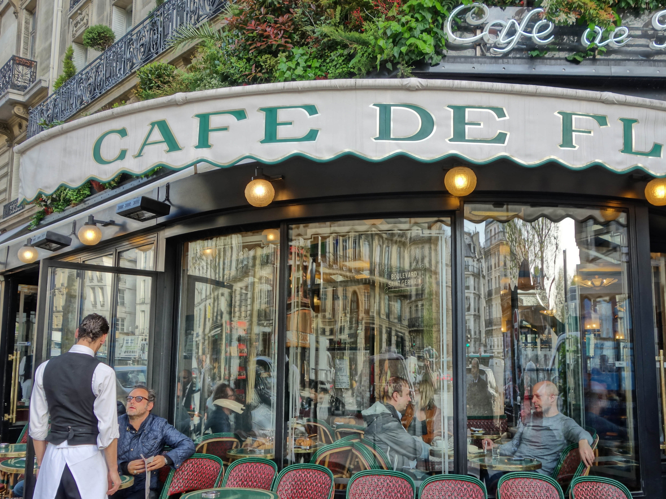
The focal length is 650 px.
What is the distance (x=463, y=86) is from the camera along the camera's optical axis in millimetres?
4271

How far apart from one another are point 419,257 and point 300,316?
1.34 m

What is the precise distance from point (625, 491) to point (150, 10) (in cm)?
1093

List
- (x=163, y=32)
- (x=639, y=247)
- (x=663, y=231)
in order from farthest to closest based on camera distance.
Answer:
(x=163, y=32) → (x=663, y=231) → (x=639, y=247)

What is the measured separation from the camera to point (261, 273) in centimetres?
685

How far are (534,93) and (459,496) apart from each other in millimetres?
2966

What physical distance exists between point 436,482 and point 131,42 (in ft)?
30.5

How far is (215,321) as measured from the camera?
24.2ft

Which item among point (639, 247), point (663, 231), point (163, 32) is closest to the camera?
point (639, 247)

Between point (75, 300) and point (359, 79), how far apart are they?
4.42 metres

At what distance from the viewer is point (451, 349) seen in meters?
5.71

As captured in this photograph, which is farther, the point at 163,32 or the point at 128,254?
the point at 163,32

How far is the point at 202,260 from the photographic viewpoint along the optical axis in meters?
7.49

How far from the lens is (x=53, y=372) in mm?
4299

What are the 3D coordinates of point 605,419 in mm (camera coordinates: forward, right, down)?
(5953, 2539, 1586)

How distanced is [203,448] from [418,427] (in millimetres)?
2473

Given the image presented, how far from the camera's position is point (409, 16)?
5.65 metres

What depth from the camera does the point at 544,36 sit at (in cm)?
580

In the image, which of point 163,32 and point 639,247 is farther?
point 163,32

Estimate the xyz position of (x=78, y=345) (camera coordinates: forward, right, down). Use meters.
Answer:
(4.37, -1.69, 0.64)

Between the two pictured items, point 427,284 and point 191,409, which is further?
point 191,409

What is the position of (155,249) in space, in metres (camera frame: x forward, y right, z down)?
(7.71, -2.09, 0.00)

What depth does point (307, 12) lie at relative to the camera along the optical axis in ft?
20.8
